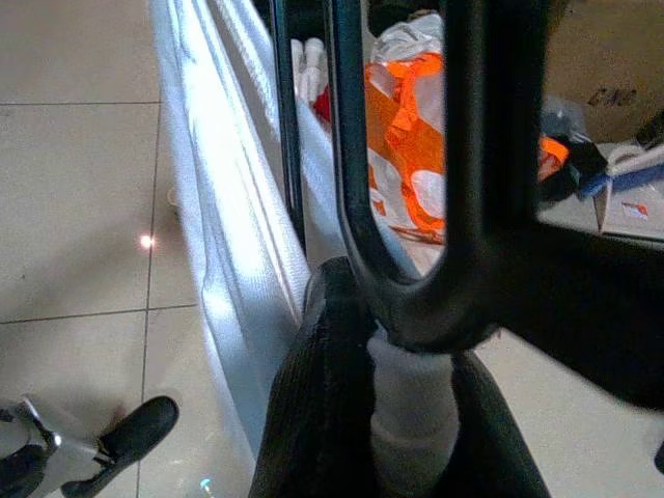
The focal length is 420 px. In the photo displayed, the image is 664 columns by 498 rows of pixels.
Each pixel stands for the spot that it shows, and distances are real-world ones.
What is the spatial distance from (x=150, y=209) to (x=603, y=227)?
105.5cm

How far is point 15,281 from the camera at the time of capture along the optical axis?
0.801 metres

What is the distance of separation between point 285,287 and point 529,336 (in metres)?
0.059

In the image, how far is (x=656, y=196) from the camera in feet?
3.492

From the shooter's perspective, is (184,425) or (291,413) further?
(184,425)

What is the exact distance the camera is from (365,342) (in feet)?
0.209

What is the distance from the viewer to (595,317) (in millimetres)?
48

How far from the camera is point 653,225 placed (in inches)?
40.24

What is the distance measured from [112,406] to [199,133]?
0.728 m

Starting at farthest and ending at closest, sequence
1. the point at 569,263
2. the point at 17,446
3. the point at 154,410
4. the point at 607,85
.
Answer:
the point at 607,85
the point at 154,410
the point at 17,446
the point at 569,263

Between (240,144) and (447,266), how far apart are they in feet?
0.283

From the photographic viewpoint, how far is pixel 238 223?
0.115 m

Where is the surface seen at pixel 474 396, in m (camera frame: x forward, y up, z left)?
(0.062, -0.023, -0.022)

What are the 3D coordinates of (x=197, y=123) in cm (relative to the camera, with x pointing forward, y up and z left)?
(13.8, 4.0, 4.4)

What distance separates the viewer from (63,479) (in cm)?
51.9

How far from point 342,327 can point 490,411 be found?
2.5cm

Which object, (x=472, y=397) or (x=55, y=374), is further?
(x=55, y=374)

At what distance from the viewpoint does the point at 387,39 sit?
1.084 m

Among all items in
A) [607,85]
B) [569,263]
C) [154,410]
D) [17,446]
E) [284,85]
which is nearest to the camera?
[569,263]

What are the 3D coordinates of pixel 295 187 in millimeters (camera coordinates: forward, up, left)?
(113, 16, 10)

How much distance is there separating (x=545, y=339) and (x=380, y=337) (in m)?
0.022

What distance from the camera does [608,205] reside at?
1.024 meters

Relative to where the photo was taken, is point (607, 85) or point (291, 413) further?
point (607, 85)
